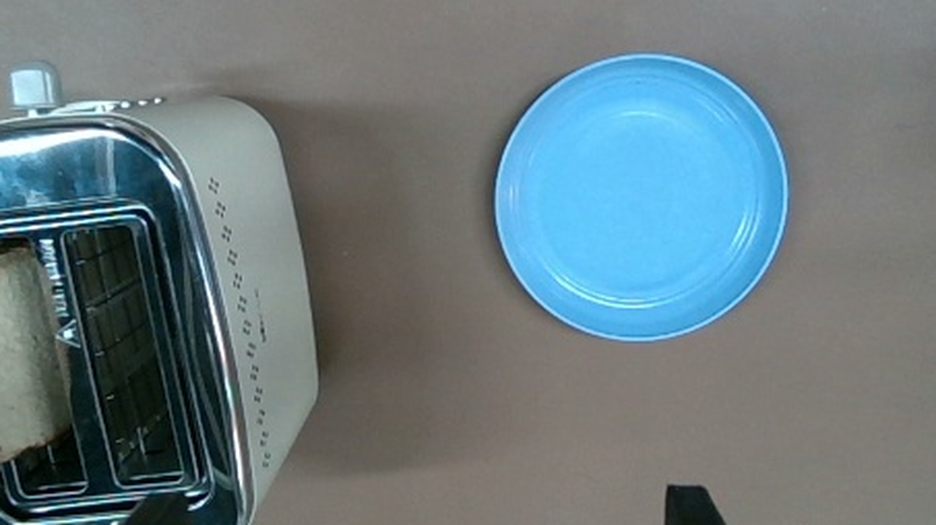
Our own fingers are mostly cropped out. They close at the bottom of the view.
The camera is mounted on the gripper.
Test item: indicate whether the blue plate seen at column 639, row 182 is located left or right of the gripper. Right!
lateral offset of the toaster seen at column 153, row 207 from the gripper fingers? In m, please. Probably 0.150 m left.
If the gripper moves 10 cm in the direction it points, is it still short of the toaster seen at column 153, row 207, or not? yes
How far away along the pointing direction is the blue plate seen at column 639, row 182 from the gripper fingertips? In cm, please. Estimated 39.9 cm.
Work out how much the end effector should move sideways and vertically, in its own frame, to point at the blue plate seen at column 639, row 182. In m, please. It's 0.118 m right and 0.040 m up in the gripper's frame.
